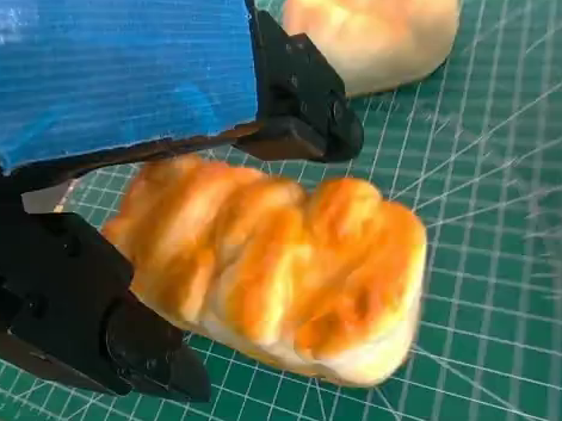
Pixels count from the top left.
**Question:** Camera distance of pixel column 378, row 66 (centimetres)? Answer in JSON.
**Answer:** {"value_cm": 19.2}

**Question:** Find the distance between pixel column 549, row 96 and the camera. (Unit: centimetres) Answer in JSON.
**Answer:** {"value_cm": 18.7}

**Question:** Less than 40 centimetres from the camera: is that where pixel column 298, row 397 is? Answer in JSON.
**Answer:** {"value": true}

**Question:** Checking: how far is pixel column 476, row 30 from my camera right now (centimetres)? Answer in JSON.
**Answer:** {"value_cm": 21.7}

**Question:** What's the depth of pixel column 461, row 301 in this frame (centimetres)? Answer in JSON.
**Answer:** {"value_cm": 15.5}

